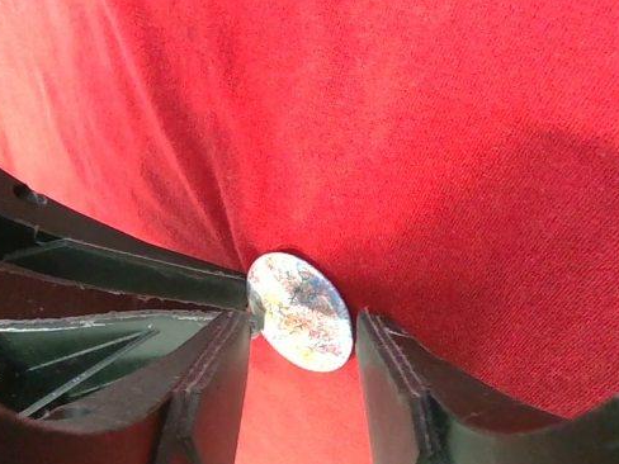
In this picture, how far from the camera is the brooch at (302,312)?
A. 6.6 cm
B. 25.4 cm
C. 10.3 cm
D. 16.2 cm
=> D. 16.2 cm
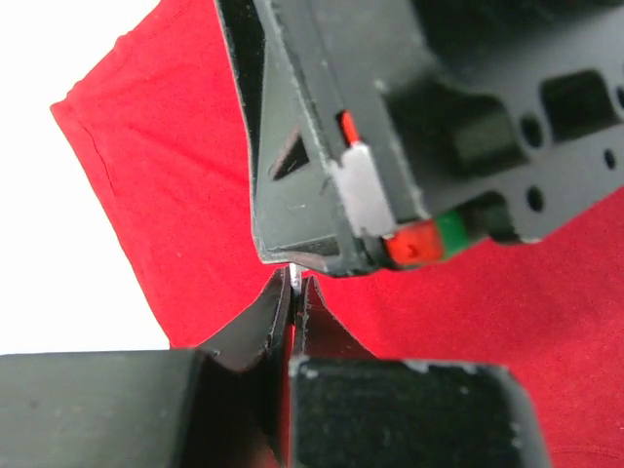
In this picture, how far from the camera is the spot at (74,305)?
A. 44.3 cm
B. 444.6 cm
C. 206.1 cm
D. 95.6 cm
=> A. 44.3 cm
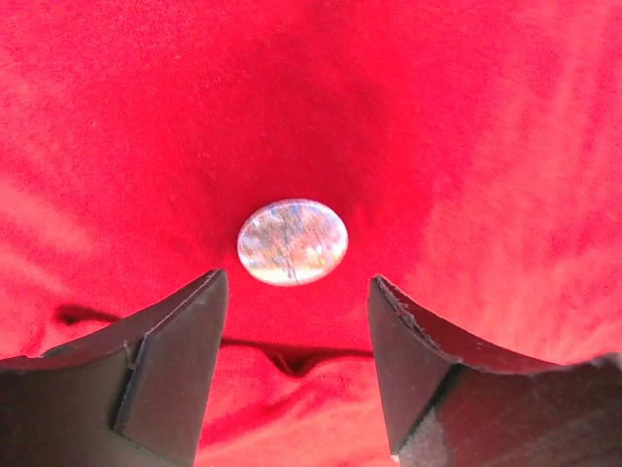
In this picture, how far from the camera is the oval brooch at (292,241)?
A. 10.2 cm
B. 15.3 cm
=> B. 15.3 cm
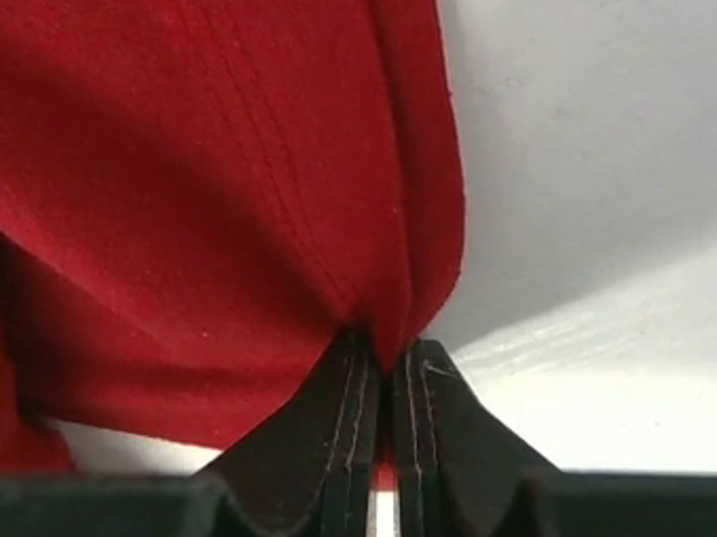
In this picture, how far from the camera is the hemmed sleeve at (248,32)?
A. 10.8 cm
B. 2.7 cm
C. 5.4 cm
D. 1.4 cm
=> A. 10.8 cm
